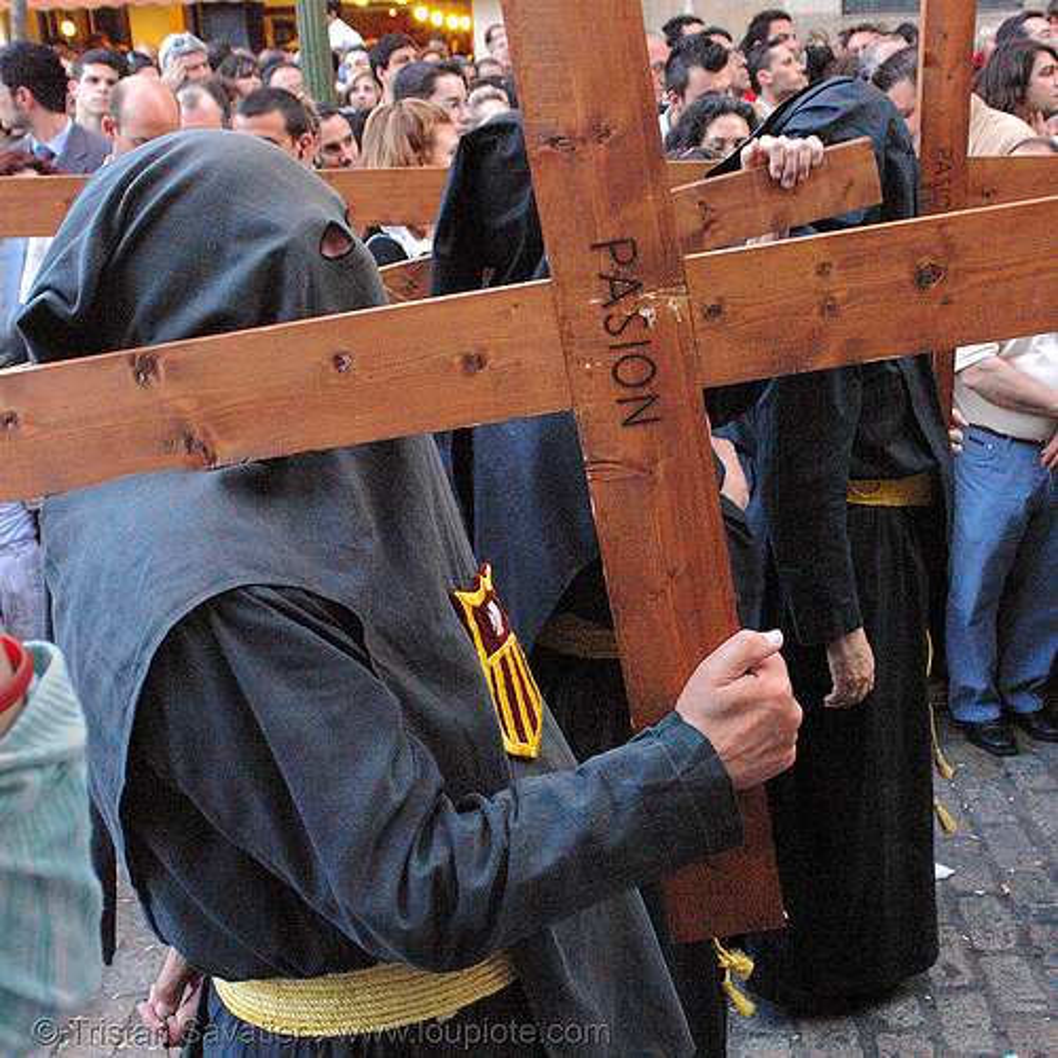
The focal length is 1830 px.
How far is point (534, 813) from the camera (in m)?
1.64
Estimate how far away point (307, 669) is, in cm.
155.9
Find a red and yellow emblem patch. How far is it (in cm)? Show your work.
Location: (502, 667)
Endpoints: (475, 578), (534, 756)
Size in pixels = √((534 - 475)² + (756 - 578)²) = 188 px
Actual size ≈ 19.1 cm
Depth = focal length × actual size / size in pixels = 1830 × 19.1 / 188 = 185.9 cm
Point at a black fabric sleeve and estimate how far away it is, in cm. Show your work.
Location: (388, 796)
Endpoints: (138, 724), (739, 838)
Size in pixels = √((739 - 138)² + (838 - 724)²) = 612 px
Actual size ≈ 52.8 cm
Depth = focal length × actual size / size in pixels = 1830 × 52.8 / 612 = 157.9 cm
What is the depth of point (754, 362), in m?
1.65
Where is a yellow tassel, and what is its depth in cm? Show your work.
Location: (741, 970)
Endpoints: (716, 938), (748, 1016)
Size in pixels = √((748 - 716)² + (1016 - 938)²) = 84 px
Actual size ≈ 10.7 cm
Depth = focal length × actual size / size in pixels = 1830 × 10.7 / 84 = 233.1 cm
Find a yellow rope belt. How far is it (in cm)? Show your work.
Location: (362, 997)
Endpoints: (225, 1006), (513, 980)
Size in pixels = √((513 - 225)² + (1006 - 980)²) = 289 px
Actual size ≈ 27.4 cm
Depth = focal length × actual size / size in pixels = 1830 × 27.4 / 289 = 173.5 cm
